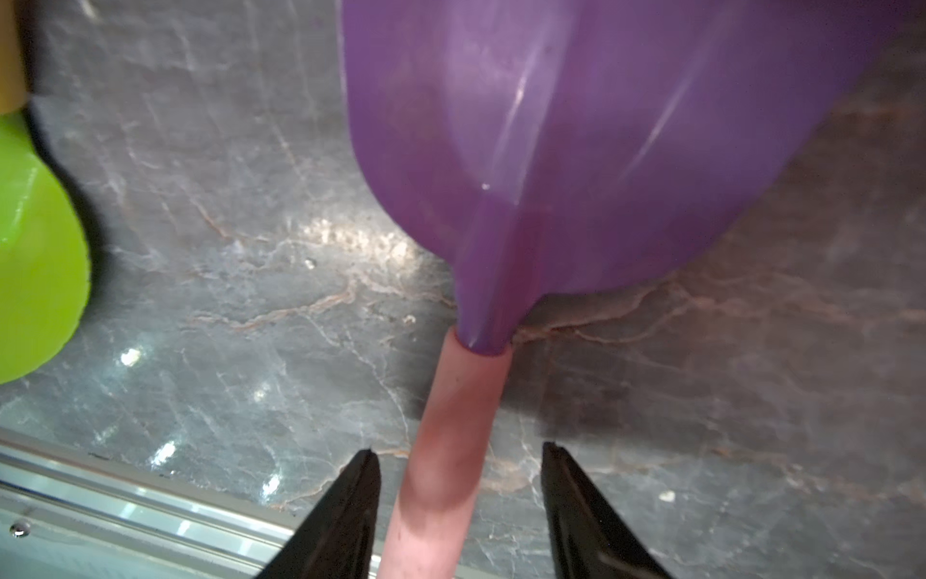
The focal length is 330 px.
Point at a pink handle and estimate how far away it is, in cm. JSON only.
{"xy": [461, 401], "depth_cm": 8.0}
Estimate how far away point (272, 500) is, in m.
0.149
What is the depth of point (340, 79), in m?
0.069
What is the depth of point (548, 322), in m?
0.086
